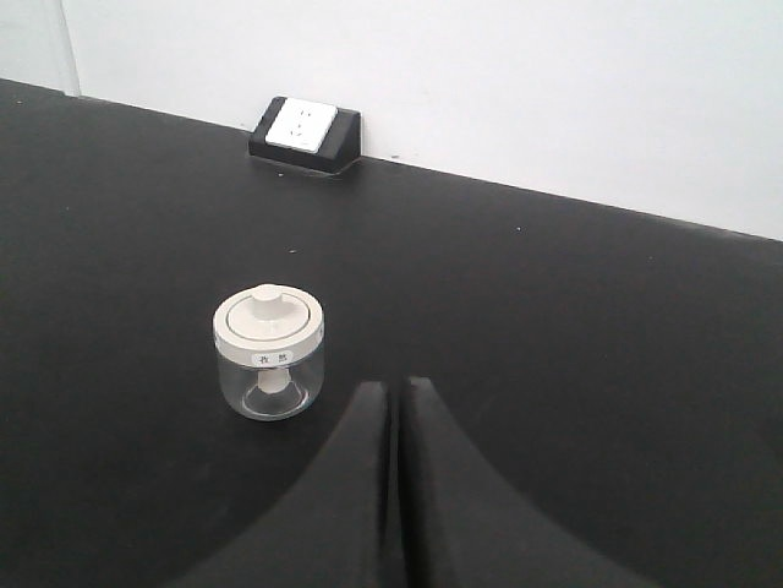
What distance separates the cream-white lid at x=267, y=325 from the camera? 435mm.
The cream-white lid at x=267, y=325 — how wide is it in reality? 78mm.
